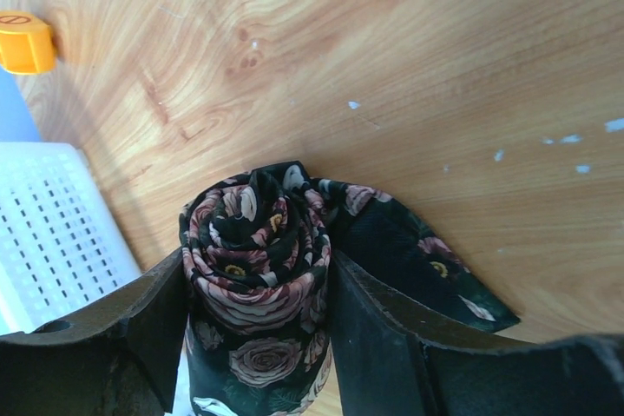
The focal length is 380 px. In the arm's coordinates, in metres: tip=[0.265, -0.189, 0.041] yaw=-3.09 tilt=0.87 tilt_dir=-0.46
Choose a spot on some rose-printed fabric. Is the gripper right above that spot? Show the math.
Rose-printed fabric: at (265, 223)
Spot straight below the gripper: (308, 228)
Offset right in the picture ≈ 0.010 m, ignoring height (the point only appears left of the landing spot because of the viewpoint)
Offset up in the picture ≈ 0.023 m
Picture right, in the arm's axes = (cos(yaw), sin(yaw)) = (cos(-3.09), sin(-3.09)) = (-0.999, -0.052)
Picture up, in the arm's axes = (-sin(yaw), cos(yaw)) = (0.052, -0.999)
Move = offset right × picture right + offset up × picture up = 0.010 × (-0.999, -0.052) + 0.023 × (0.052, -0.999) = (-0.009, -0.023) m
Target = tip + move = (0.265, -0.189) + (-0.009, -0.023) = (0.256, -0.212) m
Length of the move = √((-0.009)² + (-0.023)²) = 0.025 m
Lined up (within 0.02 m)? 0.025 ≥ 0.02, so no
